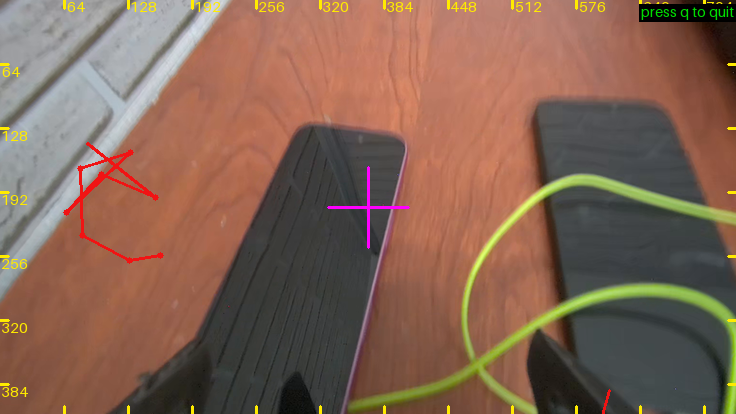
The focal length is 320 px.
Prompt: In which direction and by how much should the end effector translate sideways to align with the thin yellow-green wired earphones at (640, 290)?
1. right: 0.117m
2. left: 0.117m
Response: 1

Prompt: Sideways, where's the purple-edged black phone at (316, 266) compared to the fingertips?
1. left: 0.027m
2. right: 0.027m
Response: 1

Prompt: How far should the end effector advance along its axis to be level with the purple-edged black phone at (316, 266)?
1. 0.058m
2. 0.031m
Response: 1

